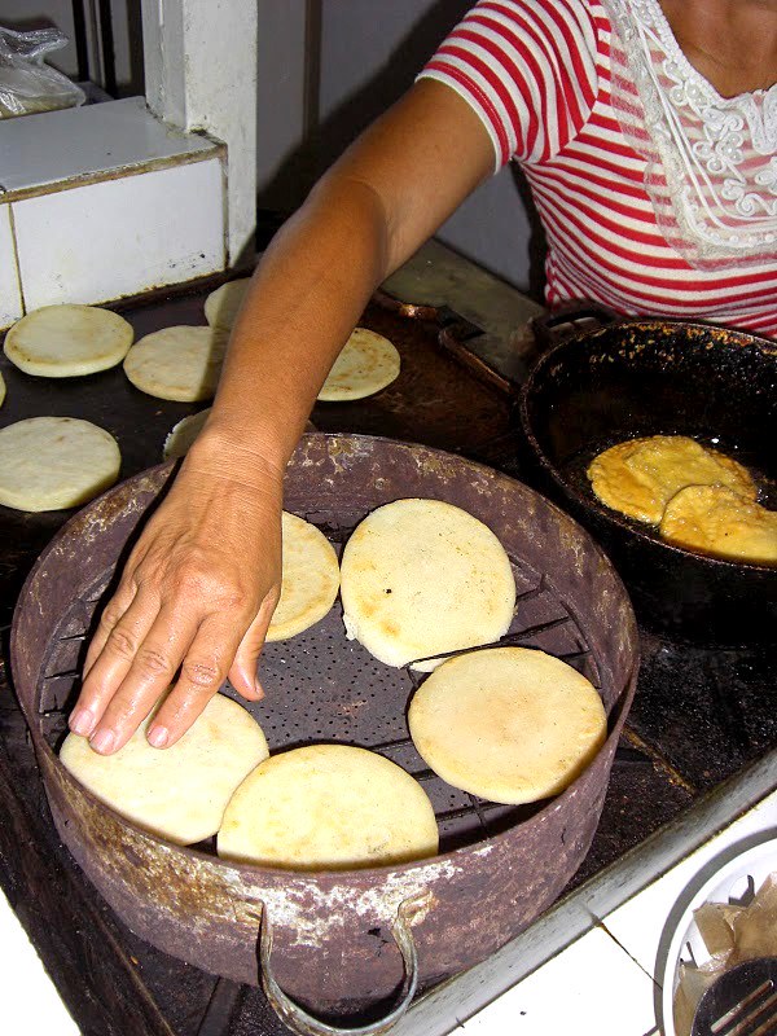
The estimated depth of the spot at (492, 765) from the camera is 0.722 m.
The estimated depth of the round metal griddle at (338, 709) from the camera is 0.773 m.
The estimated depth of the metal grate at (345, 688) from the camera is 0.784 m.
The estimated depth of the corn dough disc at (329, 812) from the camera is 0.698 m.
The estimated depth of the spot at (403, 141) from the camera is 0.870 m.
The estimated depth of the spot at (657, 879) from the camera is 0.778 m.
